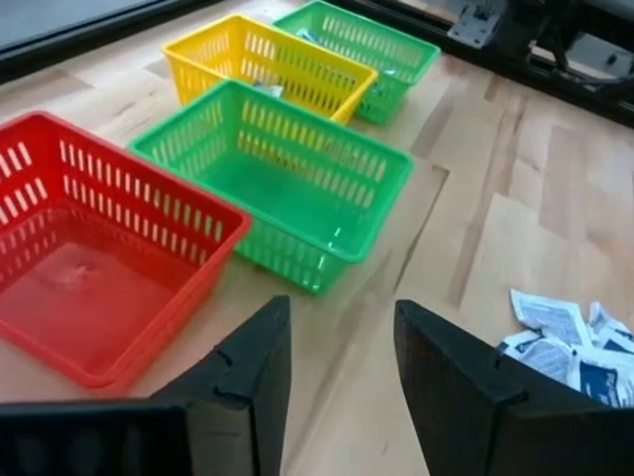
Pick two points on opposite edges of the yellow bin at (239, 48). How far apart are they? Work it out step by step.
True span ~ 21.3 cm
Edge pixels: (164, 53), (374, 79)
Span in pixels = sqrt((374 - 164)**2 + (79 - 53)**2) = 212 px
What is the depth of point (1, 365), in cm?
24.3
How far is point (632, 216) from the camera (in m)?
0.51
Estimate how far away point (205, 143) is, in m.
0.39
